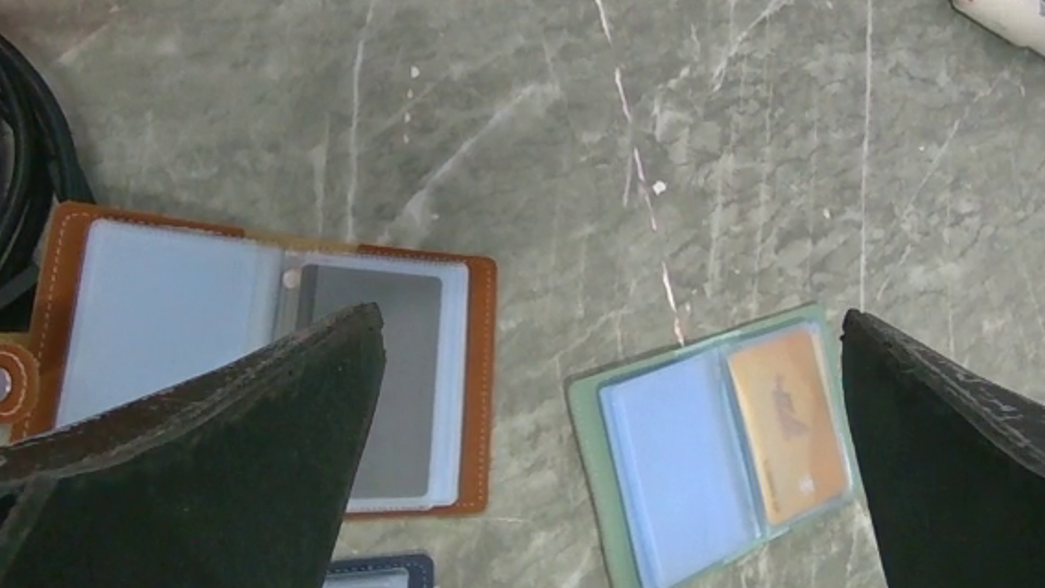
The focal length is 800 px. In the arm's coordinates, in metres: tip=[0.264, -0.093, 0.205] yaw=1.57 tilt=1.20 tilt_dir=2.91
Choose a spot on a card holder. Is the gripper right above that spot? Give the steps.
Card holder: pixel (716, 456)
Going straight down, the gripper lands at: (375, 381)
Error right in the image ≈ 0.158 m
Error up in the image ≈ -0.029 m
Image right, in the arm's axes = (cos(yaw), sin(yaw)) = (cos(1.57), sin(1.57)) = (0.001, 1.000)
Image up, in the arm's axes = (-sin(yaw), cos(yaw)) = (-1.000, 0.001)
Move = error right · image right + error up · image up = 0.158 · (0.001, 1.000) + (-0.029) · (-1.000, 0.001) = (0.029, 0.158) m
Target = tip + move = (0.264, -0.093) + (0.029, 0.158) = (0.293, 0.065) m
Distance to move = √(0.029² + 0.158²) = 0.161 m
Lined up (within 0.02 m)? 0.161 ≥ 0.02, so no
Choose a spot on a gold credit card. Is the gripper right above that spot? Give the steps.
Gold credit card: pixel (776, 369)
Going straight down, the gripper lands at: (375, 381)
Error right in the image ≈ 0.196 m
Error up in the image ≈ 0.013 m
Image right, in the arm's axes = (cos(yaw), sin(yaw)) = (cos(1.57), sin(1.57)) = (0.001, 1.000)
Image up, in the arm's axes = (-sin(yaw), cos(yaw)) = (-1.000, 0.001)
Move = error right · image right + error up · image up = 0.196 · (0.001, 1.000) + 0.013 · (-1.000, 0.001) = (-0.013, 0.196) m
Target = tip + move = (0.264, -0.093) + (-0.013, 0.196) = (0.251, 0.103) m
Distance to move = √((-0.013)² + 0.196²) = 0.196 m
Lined up (within 0.02 m)? 0.196 ≥ 0.02, so no
